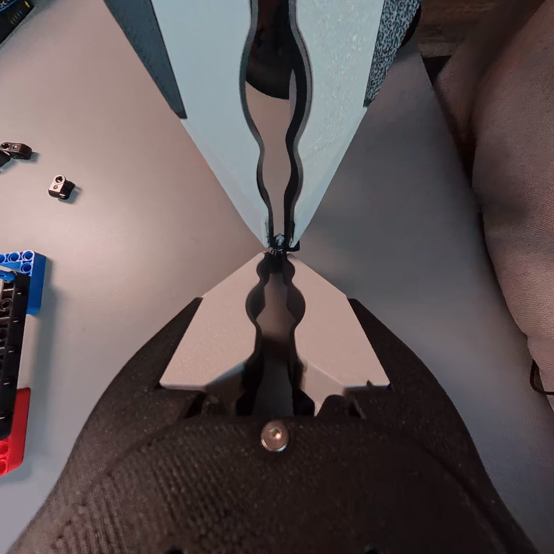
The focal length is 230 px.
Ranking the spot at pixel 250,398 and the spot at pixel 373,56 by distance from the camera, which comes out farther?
spot at pixel 250,398
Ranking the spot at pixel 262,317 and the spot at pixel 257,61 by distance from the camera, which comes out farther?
spot at pixel 257,61
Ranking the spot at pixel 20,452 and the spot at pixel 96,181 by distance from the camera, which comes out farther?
spot at pixel 96,181
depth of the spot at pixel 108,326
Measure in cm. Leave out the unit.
14.2
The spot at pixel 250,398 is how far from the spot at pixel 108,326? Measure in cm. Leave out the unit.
9.6
